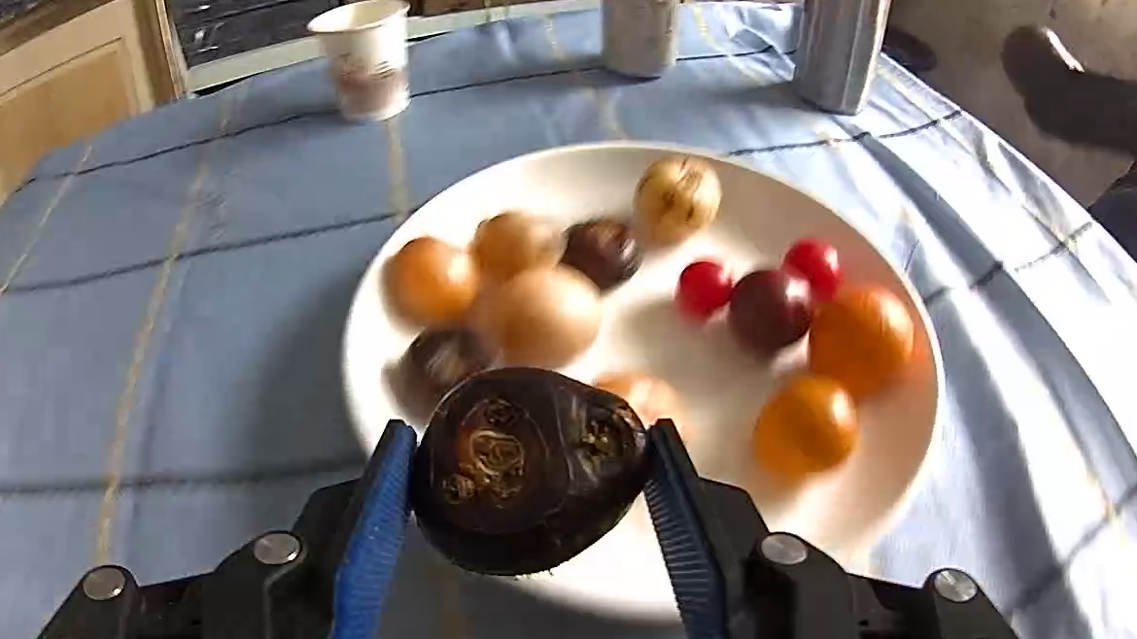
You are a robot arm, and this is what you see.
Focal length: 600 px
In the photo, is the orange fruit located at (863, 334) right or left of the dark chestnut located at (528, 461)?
Right.
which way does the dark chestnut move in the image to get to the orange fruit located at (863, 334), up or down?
Up.
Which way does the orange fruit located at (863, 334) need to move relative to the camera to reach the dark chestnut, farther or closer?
Closer.
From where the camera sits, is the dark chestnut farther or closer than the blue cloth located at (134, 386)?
Closer.
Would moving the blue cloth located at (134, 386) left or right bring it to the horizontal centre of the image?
Right.
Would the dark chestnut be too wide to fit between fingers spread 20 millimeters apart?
Yes.
